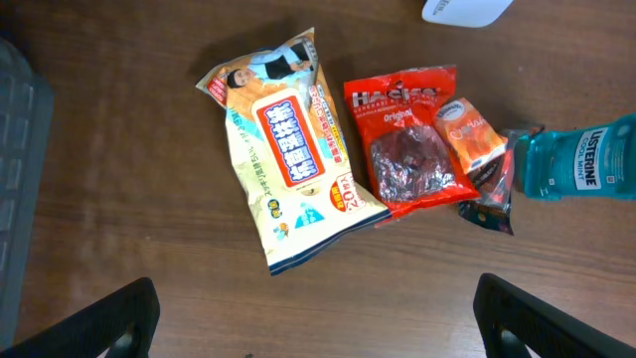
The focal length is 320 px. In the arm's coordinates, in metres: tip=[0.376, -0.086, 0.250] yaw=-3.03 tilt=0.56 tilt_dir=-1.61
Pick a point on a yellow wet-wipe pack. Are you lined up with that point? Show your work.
Yellow wet-wipe pack: at (310, 204)
Going straight down, the gripper lands at: (294, 234)
Error right in the image ≈ 0.015 m
Error up in the image ≈ 0.030 m
Image right, in the arm's axes = (cos(yaw), sin(yaw)) = (cos(-3.03), sin(-3.03)) = (-0.994, -0.111)
Image up, in the arm's axes = (-sin(yaw), cos(yaw)) = (0.111, -0.994)
Move = error right × image right + error up × image up = 0.015 × (-0.994, -0.111) + 0.030 × (0.111, -0.994) = (-0.012, -0.031) m
New position = tip + move = (0.376, -0.086) + (-0.012, -0.031) = (0.364, -0.117) m
Length of the move = √((-0.012)² + (-0.031)²) = 0.033 m
Lined up (within 0.02 m)? 0.033 ≥ 0.02, so no
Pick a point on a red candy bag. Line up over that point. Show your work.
Red candy bag: at (396, 99)
Going straight down, the gripper lands at: (294, 234)
Error right in the image ≈ 0.101 m
Error up in the image ≈ 0.140 m
Image right, in the arm's axes = (cos(yaw), sin(yaw)) = (cos(-3.03), sin(-3.03)) = (-0.994, -0.111)
Image up, in the arm's axes = (-sin(yaw), cos(yaw)) = (0.111, -0.994)
Move = error right × image right + error up × image up = 0.101 × (-0.994, -0.111) + 0.140 × (0.111, -0.994) = (-0.085, -0.150) m
New position = tip + move = (0.376, -0.086) + (-0.085, -0.150) = (0.291, -0.236) m
Length of the move = √((-0.085)² + (-0.150)²) = 0.172 m
Lined up to begin with (within 0.02 m)? 0.172 ≥ 0.02, so no
